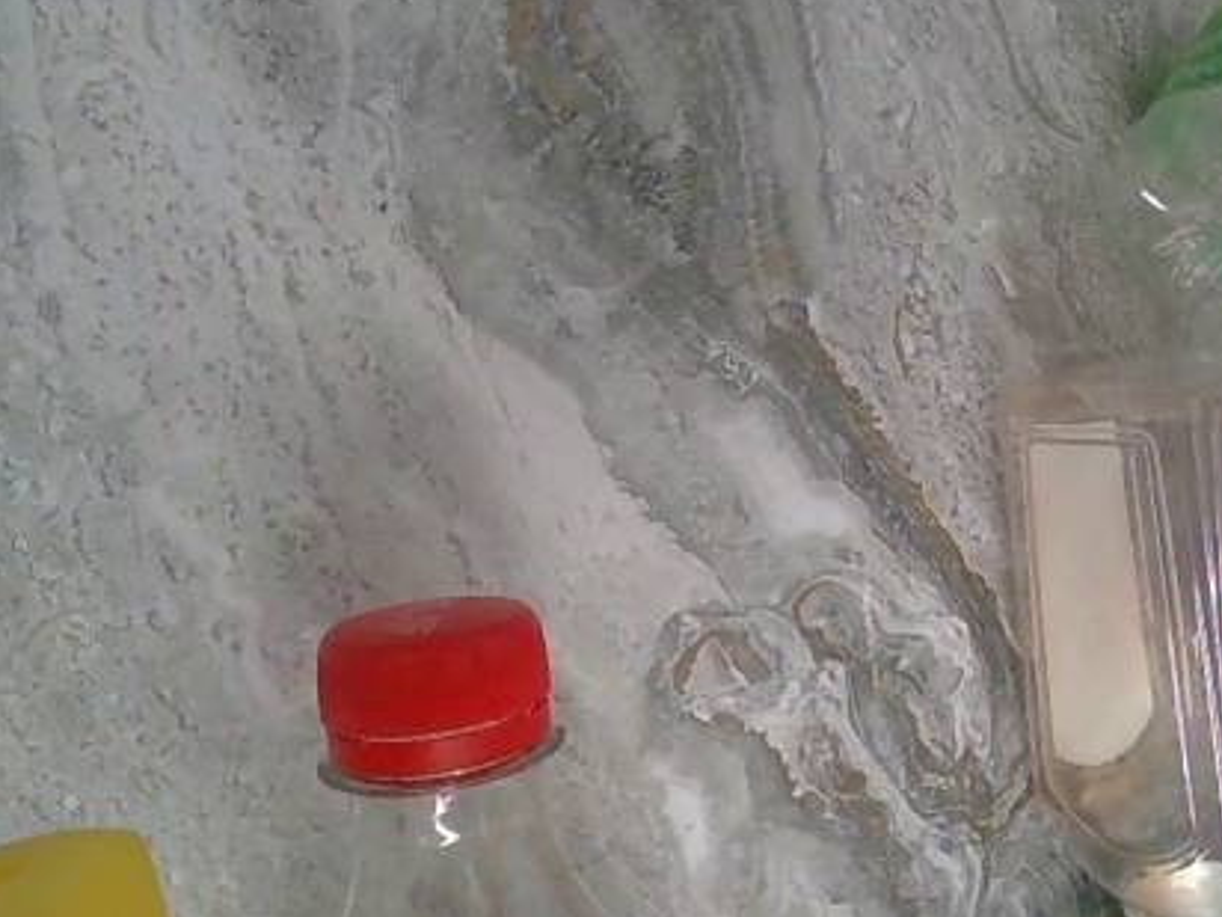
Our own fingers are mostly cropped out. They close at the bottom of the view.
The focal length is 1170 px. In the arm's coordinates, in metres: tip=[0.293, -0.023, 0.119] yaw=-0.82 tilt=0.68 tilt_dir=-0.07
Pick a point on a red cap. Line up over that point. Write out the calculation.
Red cap: at (437, 687)
Going straight down, the gripper lands at: (481, 741)
Error right in the picture ≈ -0.004 m
Error up in the picture ≈ 0.007 m
Picture right, in the arm's axes = (cos(yaw), sin(yaw)) = (cos(-0.82), sin(-0.82)) = (0.682, -0.731)
Picture up, in the arm's axes = (-sin(yaw), cos(yaw)) = (0.731, 0.682)
Move = error right · picture right + error up · picture up = -0.004 · (0.682, -0.731) + 0.007 · (0.731, 0.682) = (0.002, 0.008) m
Target = tip + move = (0.293, -0.023) + (0.002, 0.008) = (0.295, -0.015) m
Distance to move = √(0.002² + 0.008²) = 0.008 m
Already lined up (within 0.02 m)? 0.008 < 0.02, so yes
